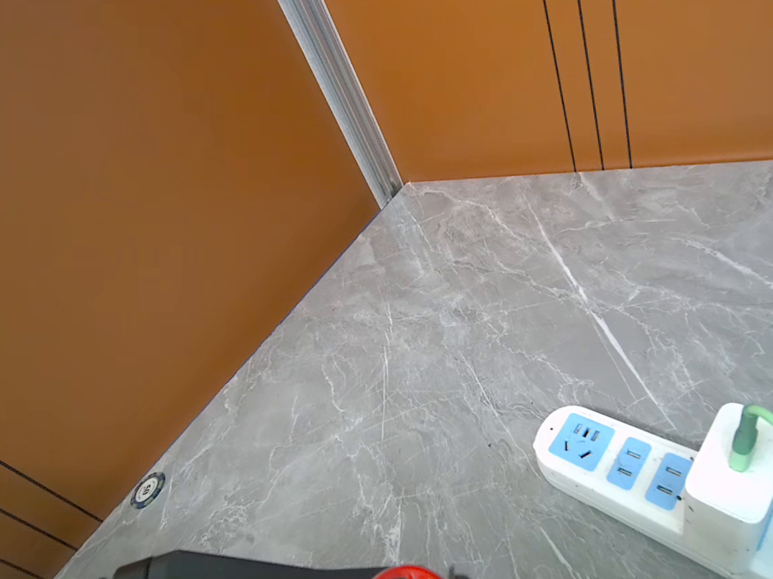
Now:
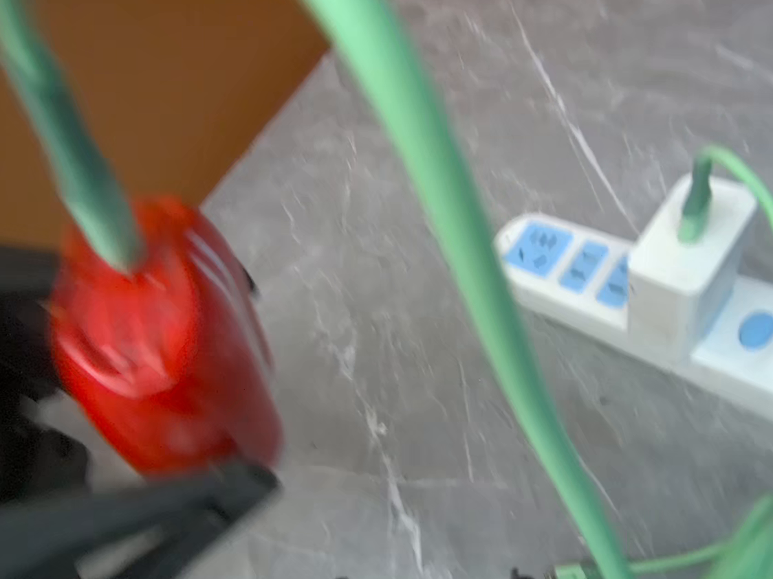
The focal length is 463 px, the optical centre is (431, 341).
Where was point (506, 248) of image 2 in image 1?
[550, 438]
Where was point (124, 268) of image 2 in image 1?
moved
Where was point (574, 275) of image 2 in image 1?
[621, 472]
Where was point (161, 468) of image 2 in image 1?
moved
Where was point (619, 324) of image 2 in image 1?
[673, 528]
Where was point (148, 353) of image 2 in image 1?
moved
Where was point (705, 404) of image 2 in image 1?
out of view
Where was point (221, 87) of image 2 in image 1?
[267, 260]
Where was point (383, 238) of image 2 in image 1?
[423, 412]
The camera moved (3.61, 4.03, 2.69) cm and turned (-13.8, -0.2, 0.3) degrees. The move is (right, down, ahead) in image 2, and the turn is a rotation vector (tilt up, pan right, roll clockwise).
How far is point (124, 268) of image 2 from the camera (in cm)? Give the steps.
Same point in image 1: it moved, so can't triangulate
Estimated depth ≈ 8.3 cm
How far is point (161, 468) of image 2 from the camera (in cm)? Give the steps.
Same point in image 1: it moved, so can't triangulate
Estimated depth ≈ 9.3 cm
